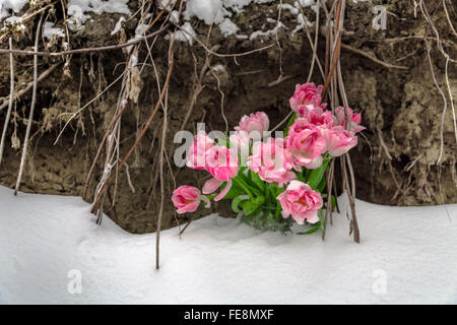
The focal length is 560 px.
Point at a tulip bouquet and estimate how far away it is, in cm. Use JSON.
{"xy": [273, 165], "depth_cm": 84.7}
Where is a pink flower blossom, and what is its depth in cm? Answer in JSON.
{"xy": [306, 143], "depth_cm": 85.0}
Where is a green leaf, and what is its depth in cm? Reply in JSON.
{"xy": [317, 176], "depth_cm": 90.8}
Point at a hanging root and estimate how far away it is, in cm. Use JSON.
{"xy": [33, 109], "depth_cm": 96.2}
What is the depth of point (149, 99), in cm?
100.7
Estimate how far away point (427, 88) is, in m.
0.993
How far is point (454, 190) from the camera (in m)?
1.000
